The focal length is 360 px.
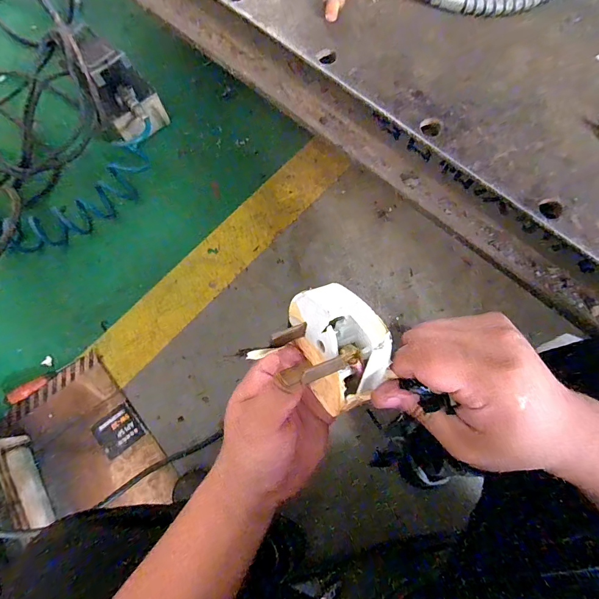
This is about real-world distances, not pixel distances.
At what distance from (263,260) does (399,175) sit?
0.462 m

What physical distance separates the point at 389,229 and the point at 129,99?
70.5 centimetres

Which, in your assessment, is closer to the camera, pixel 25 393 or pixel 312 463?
pixel 312 463

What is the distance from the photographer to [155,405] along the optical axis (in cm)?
80.5

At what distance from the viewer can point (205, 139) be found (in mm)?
1000

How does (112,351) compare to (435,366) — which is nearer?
(435,366)

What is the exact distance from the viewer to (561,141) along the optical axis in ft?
1.268

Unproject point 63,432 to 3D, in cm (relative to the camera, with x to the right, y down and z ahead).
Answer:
(-50.0, 28.3, 76.8)

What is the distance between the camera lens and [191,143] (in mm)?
994

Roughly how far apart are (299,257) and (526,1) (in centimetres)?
60.2

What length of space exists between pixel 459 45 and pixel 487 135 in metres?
0.125

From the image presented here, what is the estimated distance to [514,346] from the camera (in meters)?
0.200

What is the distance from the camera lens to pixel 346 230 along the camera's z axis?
91.9 cm

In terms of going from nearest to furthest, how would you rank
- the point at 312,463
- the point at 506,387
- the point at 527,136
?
the point at 506,387
the point at 312,463
the point at 527,136

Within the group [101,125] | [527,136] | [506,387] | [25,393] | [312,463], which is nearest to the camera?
[506,387]

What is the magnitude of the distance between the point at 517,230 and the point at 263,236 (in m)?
0.585

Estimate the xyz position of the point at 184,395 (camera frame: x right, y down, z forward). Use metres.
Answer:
(-0.259, 0.217, 0.817)

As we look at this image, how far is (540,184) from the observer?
1.230 feet

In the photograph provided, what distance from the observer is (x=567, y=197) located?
36.6 cm

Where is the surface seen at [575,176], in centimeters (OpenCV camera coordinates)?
(28.4, -12.7, 37.3)

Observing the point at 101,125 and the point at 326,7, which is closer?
the point at 326,7

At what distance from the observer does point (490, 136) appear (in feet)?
1.276

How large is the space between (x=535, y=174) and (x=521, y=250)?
11.2 cm
